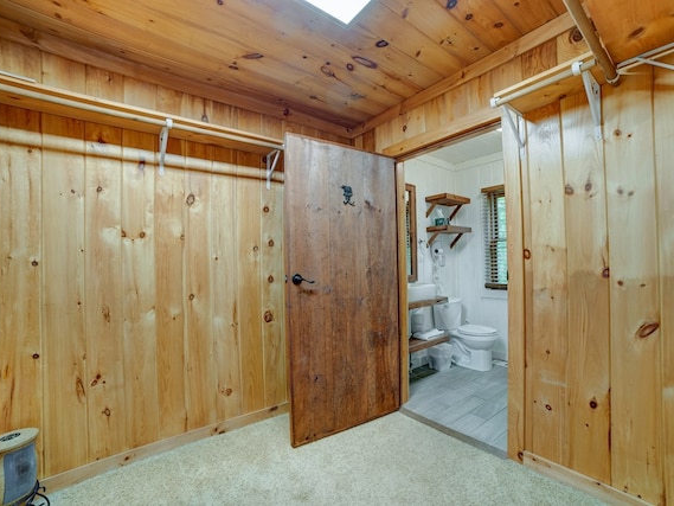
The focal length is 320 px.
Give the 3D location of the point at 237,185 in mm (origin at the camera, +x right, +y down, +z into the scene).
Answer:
(-698, -479, 2282)

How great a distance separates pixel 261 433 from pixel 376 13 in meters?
2.54

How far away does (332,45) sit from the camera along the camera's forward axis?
1720 millimetres

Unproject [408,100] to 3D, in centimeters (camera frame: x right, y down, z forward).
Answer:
(54, -114, 234)

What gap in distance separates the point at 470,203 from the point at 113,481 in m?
4.00

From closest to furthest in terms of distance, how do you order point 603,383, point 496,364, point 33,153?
point 603,383, point 33,153, point 496,364

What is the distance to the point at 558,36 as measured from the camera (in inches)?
61.1

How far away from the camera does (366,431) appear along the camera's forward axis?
2.14 m

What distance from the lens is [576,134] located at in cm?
149

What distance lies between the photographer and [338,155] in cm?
219

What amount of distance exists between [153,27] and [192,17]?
0.23 m

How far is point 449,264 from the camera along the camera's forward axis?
3.96 metres

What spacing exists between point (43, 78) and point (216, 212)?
3.47ft

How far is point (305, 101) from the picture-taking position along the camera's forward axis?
2.36m

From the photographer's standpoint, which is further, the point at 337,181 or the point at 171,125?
the point at 337,181

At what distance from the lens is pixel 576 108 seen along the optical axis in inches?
58.6

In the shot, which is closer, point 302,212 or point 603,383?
point 603,383

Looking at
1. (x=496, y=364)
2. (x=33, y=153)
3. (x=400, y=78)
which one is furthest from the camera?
(x=496, y=364)

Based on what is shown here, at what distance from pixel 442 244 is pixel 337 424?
2.54 m

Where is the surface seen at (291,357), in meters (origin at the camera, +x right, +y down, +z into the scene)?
(-0.27, 0.65, 1.98)

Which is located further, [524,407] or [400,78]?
[400,78]

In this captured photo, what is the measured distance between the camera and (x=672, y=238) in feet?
4.02

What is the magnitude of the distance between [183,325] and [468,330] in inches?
106
